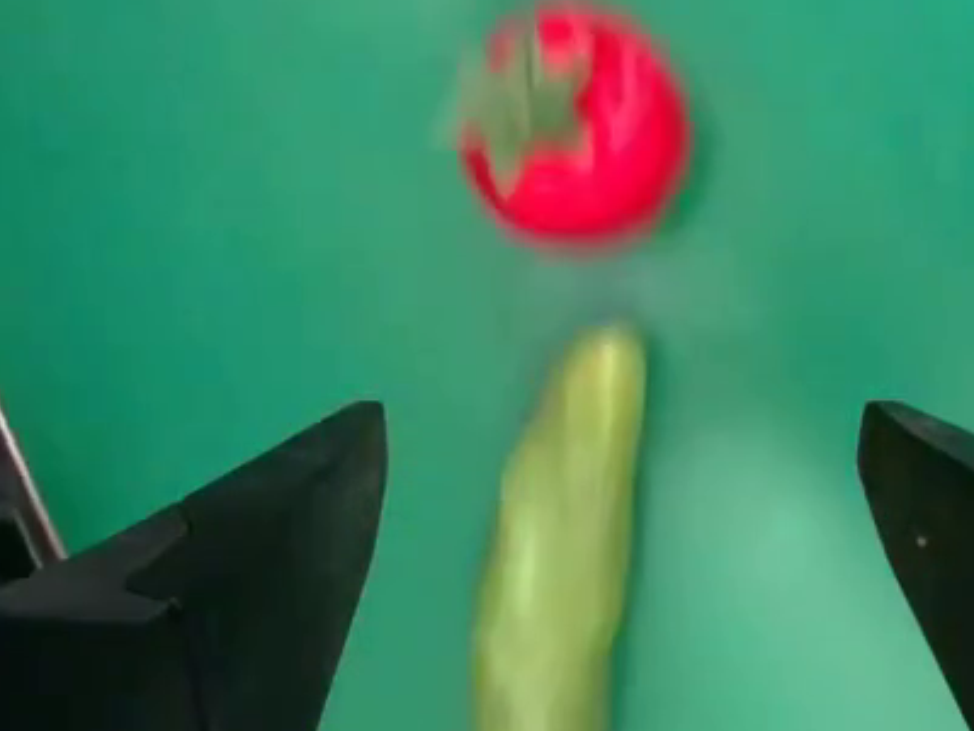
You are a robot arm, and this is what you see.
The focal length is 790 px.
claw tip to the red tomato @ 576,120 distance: 11.8 cm
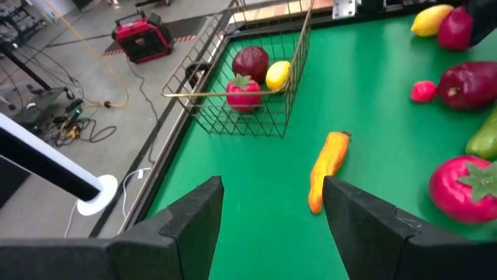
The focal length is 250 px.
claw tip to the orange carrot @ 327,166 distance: 25.7 cm
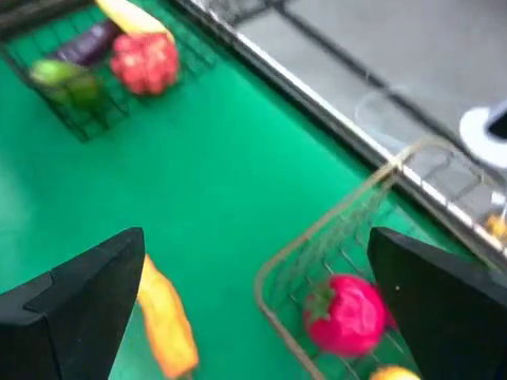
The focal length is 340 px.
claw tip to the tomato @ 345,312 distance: 20.5 cm
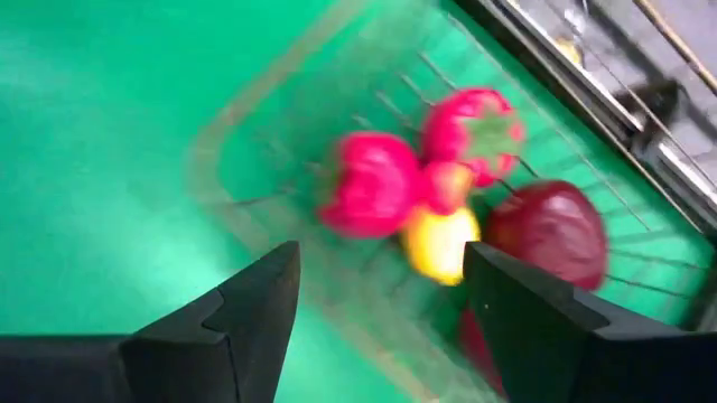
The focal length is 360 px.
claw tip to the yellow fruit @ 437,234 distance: 13.1 cm
